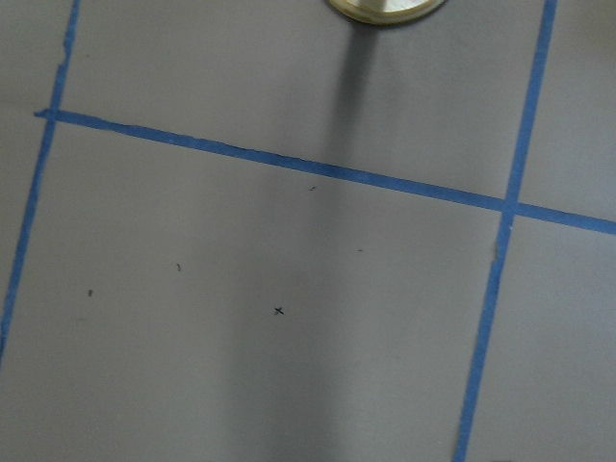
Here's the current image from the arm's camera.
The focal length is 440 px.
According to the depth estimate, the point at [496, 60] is 14.3 inches from the camera.
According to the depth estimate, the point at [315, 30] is 14.9 inches from the camera.
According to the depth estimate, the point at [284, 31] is 15.0 inches from the camera.
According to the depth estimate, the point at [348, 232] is 14.5 inches from the camera.
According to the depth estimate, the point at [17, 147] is 15.7 inches from the camera.
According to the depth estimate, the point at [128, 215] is 15.2 inches from the camera.
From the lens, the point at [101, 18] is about 15.6 inches away.
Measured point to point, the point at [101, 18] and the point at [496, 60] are 13.5 inches apart.
